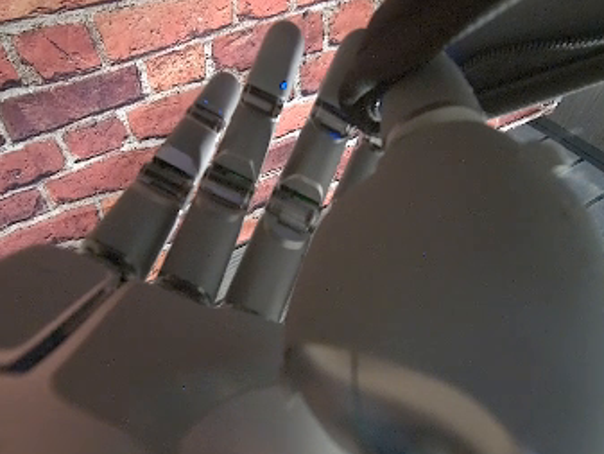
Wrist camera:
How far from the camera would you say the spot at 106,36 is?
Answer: 0.490 m
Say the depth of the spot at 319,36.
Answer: 0.643 m
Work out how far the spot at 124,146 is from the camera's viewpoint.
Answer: 0.607 m
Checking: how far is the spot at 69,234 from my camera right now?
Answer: 0.667 m
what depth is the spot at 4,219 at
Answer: 0.594 m
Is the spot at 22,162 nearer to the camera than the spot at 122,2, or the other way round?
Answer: the spot at 122,2
